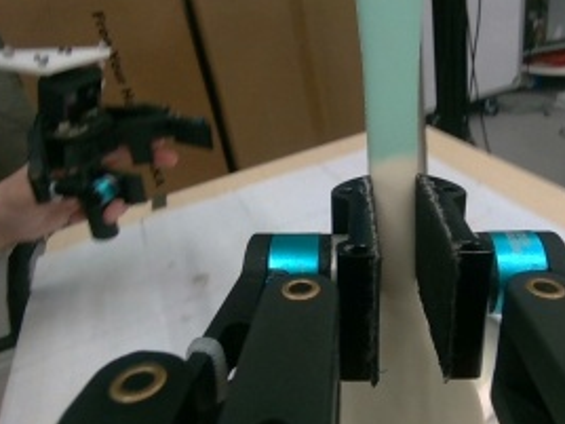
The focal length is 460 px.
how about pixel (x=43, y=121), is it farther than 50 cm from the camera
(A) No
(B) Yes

(A)

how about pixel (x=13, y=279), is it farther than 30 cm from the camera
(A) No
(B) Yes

(B)

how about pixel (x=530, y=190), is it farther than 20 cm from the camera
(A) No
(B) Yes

(B)

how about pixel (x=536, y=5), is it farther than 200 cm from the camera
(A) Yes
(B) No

(A)

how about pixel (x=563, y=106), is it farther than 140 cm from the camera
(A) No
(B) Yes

(B)

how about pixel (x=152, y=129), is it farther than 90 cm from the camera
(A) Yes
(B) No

(B)

